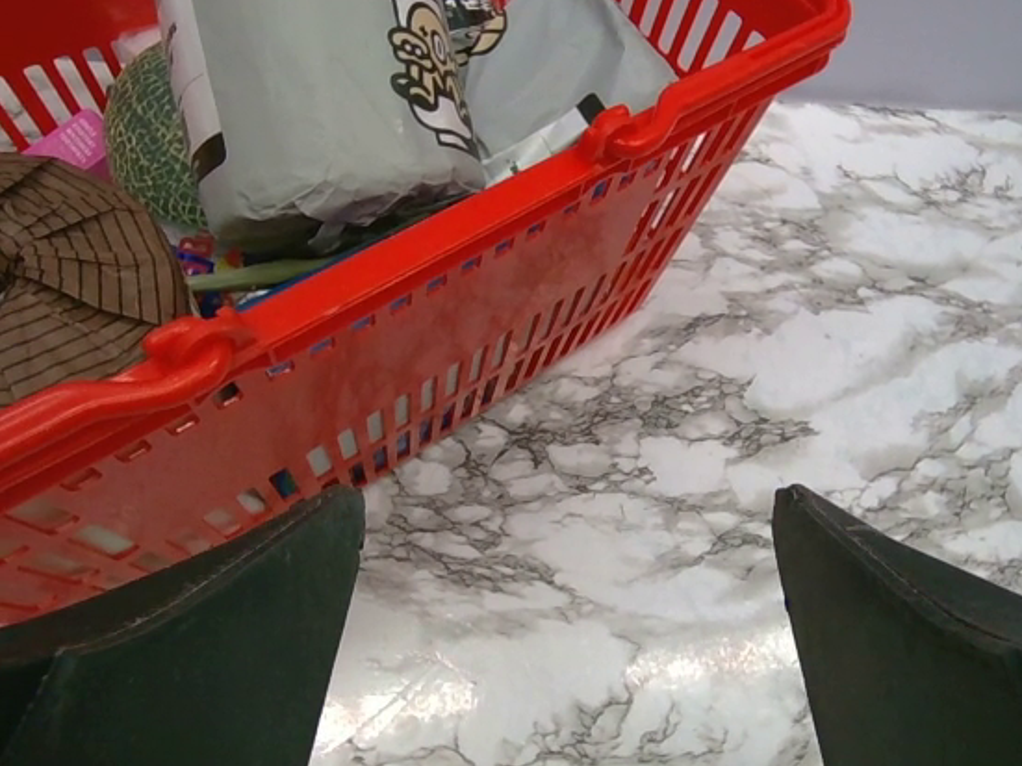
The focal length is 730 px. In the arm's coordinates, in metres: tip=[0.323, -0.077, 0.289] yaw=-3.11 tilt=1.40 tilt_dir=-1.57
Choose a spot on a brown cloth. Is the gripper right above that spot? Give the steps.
Brown cloth: pixel (91, 277)
Going straight down, the gripper lands at: (493, 700)
Offset right in the picture ~ -0.135 m
Offset up in the picture ~ 0.081 m
Picture right, in the arm's axes = (cos(yaw), sin(yaw)) = (cos(-3.11), sin(-3.11)) = (-1.000, -0.032)
Picture up, in the arm's axes = (-sin(yaw), cos(yaw)) = (0.032, -1.000)
Move = offset right * picture right + offset up * picture up = -0.135 * (-1.000, -0.032) + 0.081 * (0.032, -1.000) = (0.138, -0.077) m
New position = tip + move = (0.323, -0.077) + (0.138, -0.077) = (0.461, -0.154) m
Length of the move = sqrt(0.138**2 + (-0.077)**2) = 0.158 m
Lined up (within 0.02 m)? 0.158 >= 0.02, so no
